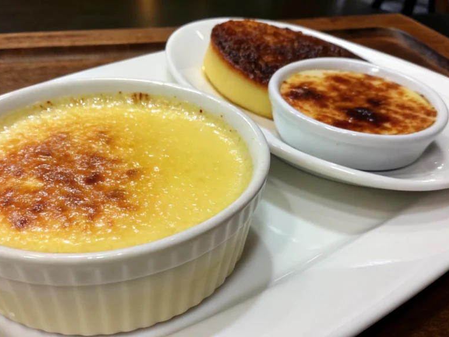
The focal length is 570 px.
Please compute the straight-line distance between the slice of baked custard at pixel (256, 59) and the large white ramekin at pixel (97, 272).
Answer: 15.8 centimetres
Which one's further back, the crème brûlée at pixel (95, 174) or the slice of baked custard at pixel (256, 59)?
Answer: the slice of baked custard
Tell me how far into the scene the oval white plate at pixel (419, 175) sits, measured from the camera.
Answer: 22.0 centimetres
